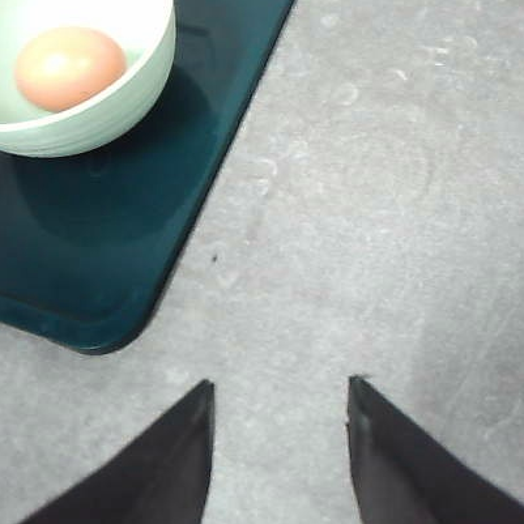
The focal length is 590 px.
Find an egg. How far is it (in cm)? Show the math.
Pixel: (65, 64)
Endpoints: (18, 89), (114, 41)
Size in the image = sqrt((114 - 18)**2 + (89 - 41)**2) = 107 px
Real size ~ 5.4 cm
Distance = focal length * real size / size in the image = 590 * 5.4 / 107 = 29.8 cm
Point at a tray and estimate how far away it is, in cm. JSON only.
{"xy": [60, 247], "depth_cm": 29.6}
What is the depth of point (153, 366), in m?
0.269
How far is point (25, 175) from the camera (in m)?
0.319
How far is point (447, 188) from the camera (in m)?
0.290
